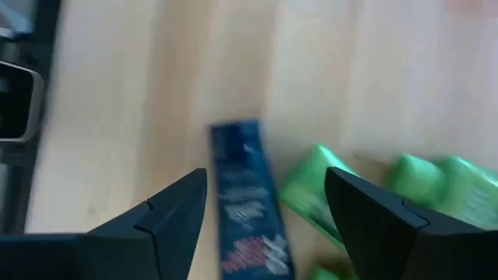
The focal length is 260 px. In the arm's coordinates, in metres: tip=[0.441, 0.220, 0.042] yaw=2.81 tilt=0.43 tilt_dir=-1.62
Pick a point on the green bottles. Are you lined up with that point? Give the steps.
Green bottles: pixel (312, 187)
Where the gripper would land: (274, 176)
Error right in the image ≈ 0.019 m
Error up in the image ≈ -0.004 m
Image right, in the arm's axes = (cos(yaw), sin(yaw)) = (cos(2.81), sin(2.81)) = (-0.946, 0.326)
Image up, in the arm's axes = (-sin(yaw), cos(yaw)) = (-0.326, -0.946)
Move = error right * image right + error up * image up = 0.019 * (-0.946, 0.326) + (-0.004) * (-0.326, -0.946) = (-0.017, 0.010) m
New position = tip + move = (0.441, 0.220) + (-0.017, 0.010) = (0.424, 0.230) m
Distance to move = sqrt((-0.017)^2 + 0.010^2) = 0.01972 m
Lined up (within 0.02 m)? 0.01972 < 0.02, so yes
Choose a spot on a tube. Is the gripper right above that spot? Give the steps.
Tube: pixel (245, 203)
Where the gripper would land: (274, 176)
Error right in the image ≈ -0.015 m
Error up in the image ≈ -0.014 m
Image right, in the arm's axes = (cos(yaw), sin(yaw)) = (cos(2.81), sin(2.81)) = (-0.946, 0.326)
Image up, in the arm's axes = (-sin(yaw), cos(yaw)) = (-0.326, -0.946)
Move = error right * image right + error up * image up = -0.015 * (-0.946, 0.326) + (-0.014) * (-0.326, -0.946) = (0.019, 0.008) m
New position = tip + move = (0.441, 0.220) + (0.019, 0.008) = (0.460, 0.228) m
Distance to move = sqrt(0.019^2 + 0.008^2) = 0.021 m
Lined up (within 0.02 m)? 0.021 >= 0.02, so no
